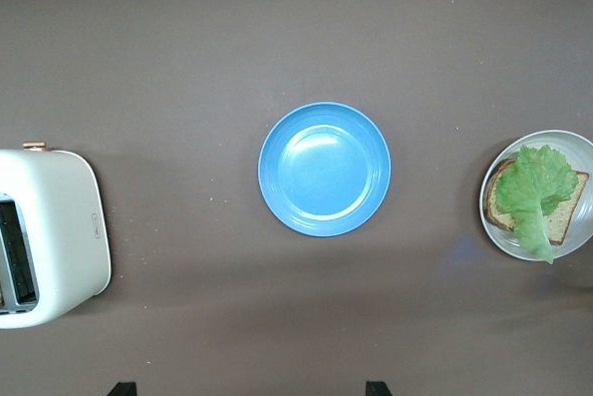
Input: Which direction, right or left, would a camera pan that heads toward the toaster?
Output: Left
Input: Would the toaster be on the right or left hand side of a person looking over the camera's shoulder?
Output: Left
